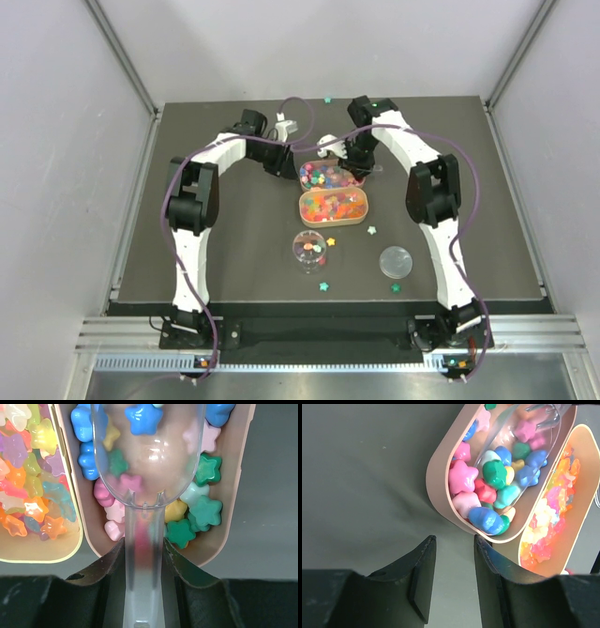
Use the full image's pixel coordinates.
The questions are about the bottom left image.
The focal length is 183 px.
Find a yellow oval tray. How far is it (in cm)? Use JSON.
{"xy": [70, 555], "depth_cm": 15.3}
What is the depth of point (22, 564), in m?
0.21
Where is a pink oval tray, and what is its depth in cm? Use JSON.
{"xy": [225, 509], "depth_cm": 13.4}
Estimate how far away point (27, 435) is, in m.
0.12
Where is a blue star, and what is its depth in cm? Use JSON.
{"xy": [143, 418], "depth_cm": 9.1}
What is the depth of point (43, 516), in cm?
15.2
